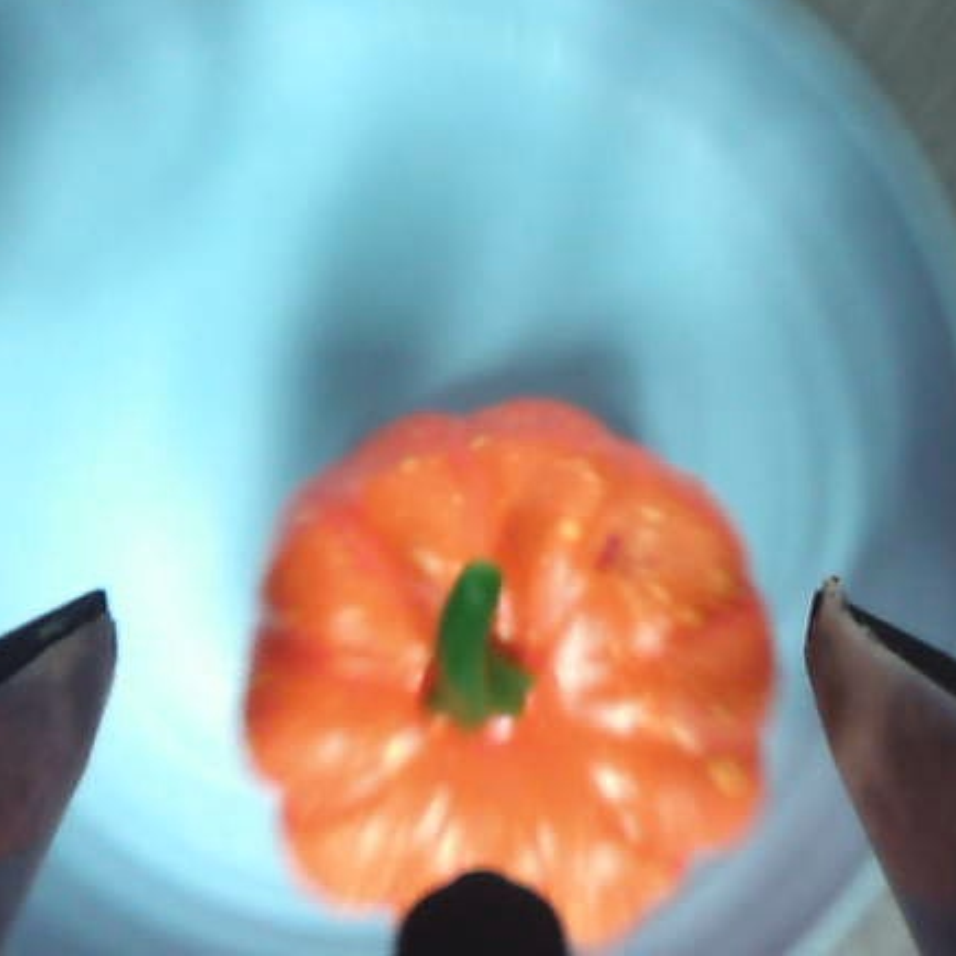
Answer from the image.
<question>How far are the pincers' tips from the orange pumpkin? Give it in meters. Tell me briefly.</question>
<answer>It measures 0.02 m.</answer>
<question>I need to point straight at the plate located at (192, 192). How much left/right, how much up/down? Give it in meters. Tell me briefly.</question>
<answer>Roughly 0.05 m left and 0.05 m up.</answer>
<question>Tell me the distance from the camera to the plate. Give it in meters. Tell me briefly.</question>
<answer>About 0.18 m.</answer>
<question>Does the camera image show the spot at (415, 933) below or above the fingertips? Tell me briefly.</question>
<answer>In the camera image, the spot at (415, 933) is below the fingertips.</answer>
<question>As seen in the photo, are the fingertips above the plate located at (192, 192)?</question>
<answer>No.</answer>
